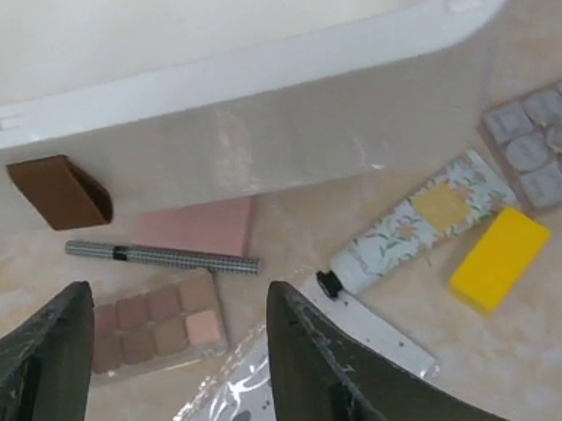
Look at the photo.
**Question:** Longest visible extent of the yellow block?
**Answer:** 5.2cm

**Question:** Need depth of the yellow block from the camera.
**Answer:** 31.3cm

